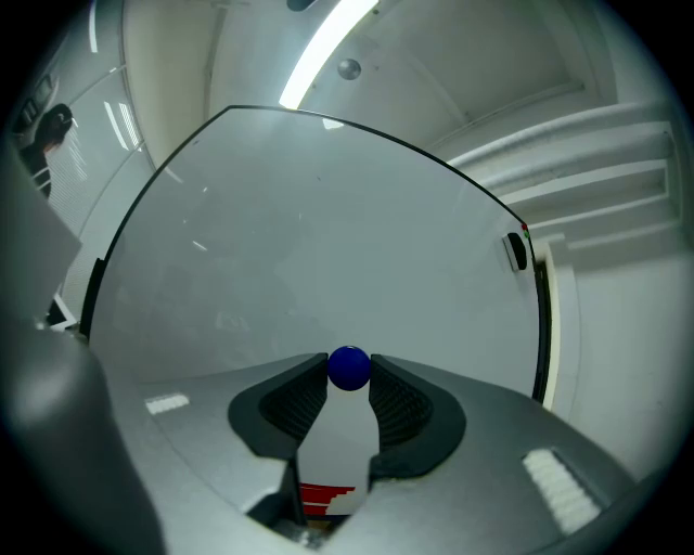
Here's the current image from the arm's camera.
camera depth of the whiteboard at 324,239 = 25.3 centimeters
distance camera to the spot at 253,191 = 25.0 centimeters
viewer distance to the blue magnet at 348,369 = 9.4 centimeters
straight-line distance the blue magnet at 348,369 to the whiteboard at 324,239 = 20.0 centimeters
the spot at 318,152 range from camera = 30.9 centimeters
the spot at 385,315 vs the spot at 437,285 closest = The spot at 385,315
